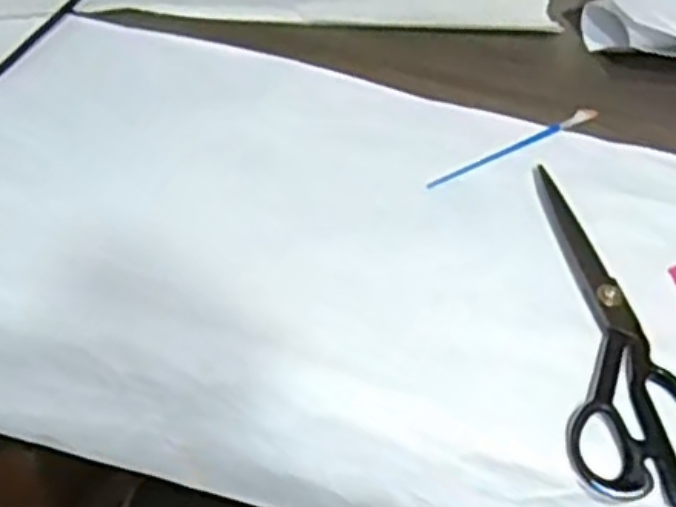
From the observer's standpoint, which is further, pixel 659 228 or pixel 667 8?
pixel 667 8

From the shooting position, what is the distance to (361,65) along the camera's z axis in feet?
2.394

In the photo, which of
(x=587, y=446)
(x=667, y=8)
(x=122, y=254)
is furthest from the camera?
(x=667, y=8)

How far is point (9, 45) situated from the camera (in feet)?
2.247

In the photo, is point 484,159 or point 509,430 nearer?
point 509,430

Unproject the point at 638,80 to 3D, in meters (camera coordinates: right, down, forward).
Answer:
(0.243, -0.140, 0.730)

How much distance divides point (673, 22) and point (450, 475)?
0.415 metres

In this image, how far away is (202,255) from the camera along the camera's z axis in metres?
0.603

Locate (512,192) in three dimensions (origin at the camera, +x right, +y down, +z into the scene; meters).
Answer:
(0.122, -0.043, 0.636)

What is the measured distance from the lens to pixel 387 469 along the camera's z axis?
0.533m

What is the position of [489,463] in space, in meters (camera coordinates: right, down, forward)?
(0.087, 0.120, 0.530)

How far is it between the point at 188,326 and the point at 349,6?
0.344 metres

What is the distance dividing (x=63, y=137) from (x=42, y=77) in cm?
6.3

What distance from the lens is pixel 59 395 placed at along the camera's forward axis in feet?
1.764

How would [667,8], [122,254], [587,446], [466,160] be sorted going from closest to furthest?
[587,446] → [122,254] → [466,160] → [667,8]

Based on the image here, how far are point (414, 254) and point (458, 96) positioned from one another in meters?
0.166

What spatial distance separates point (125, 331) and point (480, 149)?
284mm

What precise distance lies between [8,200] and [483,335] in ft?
1.077

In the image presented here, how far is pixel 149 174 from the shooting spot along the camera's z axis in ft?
2.092

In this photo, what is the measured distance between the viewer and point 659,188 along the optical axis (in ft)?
2.104

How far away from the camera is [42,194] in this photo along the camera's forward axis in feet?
2.016

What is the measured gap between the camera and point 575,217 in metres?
0.622
